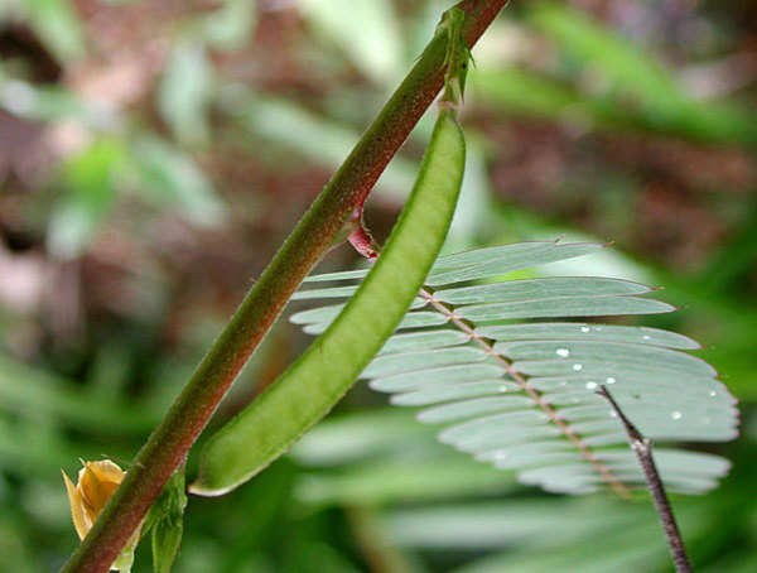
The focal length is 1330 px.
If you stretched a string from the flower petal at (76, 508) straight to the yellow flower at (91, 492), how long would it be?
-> 0.2 centimeters
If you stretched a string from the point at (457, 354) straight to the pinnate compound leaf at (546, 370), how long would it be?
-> 0.9 centimeters
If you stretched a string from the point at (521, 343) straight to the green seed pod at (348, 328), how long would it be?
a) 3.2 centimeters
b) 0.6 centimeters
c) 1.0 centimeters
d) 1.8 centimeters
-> a
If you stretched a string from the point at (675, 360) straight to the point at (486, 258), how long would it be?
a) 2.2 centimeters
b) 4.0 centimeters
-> a
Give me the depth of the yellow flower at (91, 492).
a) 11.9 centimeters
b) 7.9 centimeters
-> a
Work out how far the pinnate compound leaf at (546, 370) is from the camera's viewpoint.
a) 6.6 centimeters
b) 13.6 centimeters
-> b
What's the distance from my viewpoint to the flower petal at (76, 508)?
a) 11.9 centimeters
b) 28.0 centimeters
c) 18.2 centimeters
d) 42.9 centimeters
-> a
